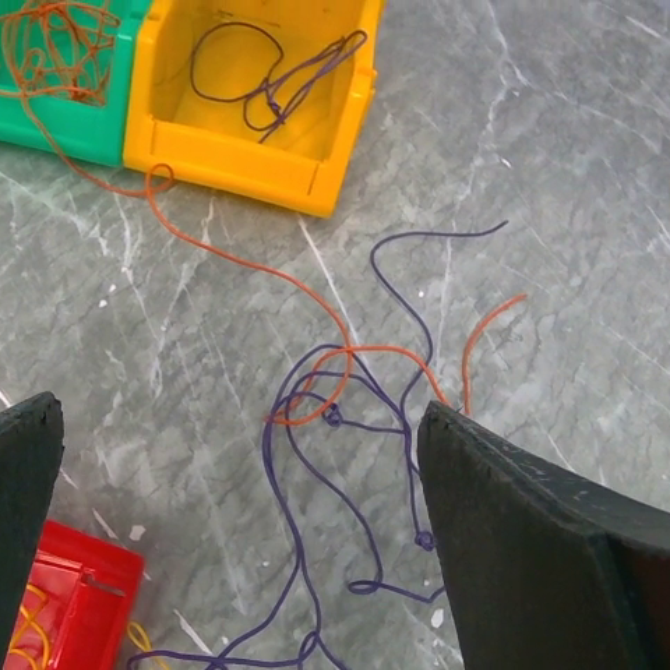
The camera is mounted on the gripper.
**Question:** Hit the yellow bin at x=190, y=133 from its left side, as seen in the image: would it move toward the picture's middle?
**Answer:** Yes.

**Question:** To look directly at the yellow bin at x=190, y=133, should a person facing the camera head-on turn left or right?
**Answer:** Right.

